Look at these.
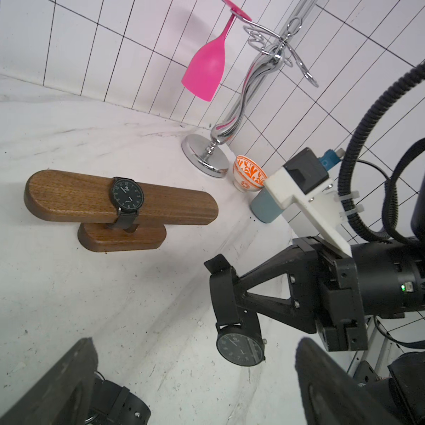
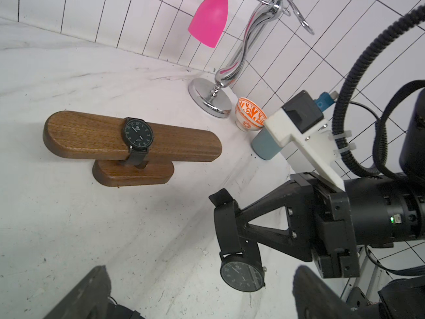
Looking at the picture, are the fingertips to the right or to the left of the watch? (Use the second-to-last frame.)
right
